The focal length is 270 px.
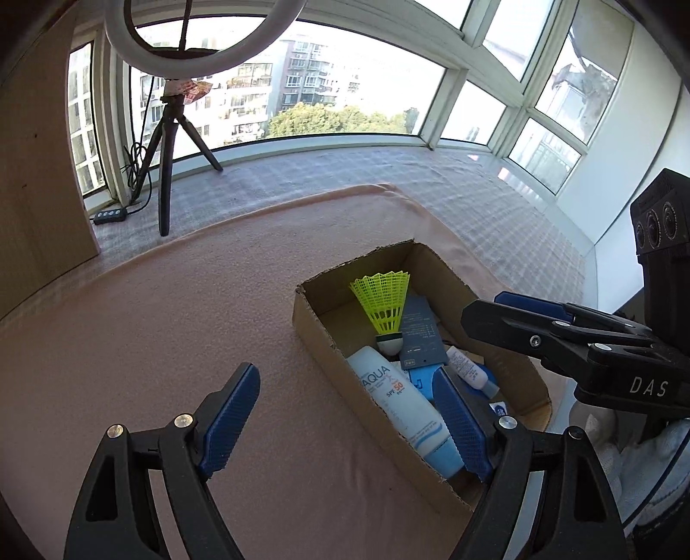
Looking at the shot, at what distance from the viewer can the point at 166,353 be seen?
0.213 metres

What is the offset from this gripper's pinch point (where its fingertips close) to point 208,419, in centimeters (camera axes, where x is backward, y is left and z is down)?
(6.1, 4.4, 0.5)

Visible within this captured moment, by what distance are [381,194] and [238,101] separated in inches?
13.64

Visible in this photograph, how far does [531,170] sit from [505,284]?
1233mm

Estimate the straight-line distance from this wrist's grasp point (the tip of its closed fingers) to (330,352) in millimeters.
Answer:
75

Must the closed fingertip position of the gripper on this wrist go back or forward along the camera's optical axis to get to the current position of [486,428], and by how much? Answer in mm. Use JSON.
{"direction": "back", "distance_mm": 63}

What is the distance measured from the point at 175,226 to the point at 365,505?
1.342 ft

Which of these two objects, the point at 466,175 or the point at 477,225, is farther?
the point at 466,175

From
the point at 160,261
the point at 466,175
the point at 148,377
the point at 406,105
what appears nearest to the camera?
the point at 148,377

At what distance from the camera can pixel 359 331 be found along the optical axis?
10.93 inches

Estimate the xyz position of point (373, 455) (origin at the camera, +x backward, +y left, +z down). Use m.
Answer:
(-0.206, -0.024, 0.146)

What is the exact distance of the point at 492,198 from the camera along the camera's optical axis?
2.202 ft

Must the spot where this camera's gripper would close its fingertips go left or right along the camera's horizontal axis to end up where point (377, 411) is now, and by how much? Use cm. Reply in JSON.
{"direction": "right", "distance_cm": 2.2}

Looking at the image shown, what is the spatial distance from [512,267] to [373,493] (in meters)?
0.471

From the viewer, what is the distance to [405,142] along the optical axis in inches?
28.45

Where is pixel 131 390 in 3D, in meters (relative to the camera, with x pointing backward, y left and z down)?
(-0.178, 0.206, 0.093)

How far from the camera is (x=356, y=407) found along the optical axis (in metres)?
0.213

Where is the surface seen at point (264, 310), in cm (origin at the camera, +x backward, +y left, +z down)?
(-27.2, 8.7, 1.8)

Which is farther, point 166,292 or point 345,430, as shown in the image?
point 166,292

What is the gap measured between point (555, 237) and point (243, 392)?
981 millimetres

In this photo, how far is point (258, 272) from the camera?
0.983 feet

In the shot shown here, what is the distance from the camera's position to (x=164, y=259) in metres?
0.276

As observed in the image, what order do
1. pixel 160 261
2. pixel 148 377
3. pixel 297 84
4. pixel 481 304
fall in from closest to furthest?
pixel 481 304 < pixel 148 377 < pixel 160 261 < pixel 297 84

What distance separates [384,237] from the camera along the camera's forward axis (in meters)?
0.396

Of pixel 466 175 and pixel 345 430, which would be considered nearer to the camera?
pixel 345 430

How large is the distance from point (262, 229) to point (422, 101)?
0.718 metres

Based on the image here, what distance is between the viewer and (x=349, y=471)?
0.193 metres
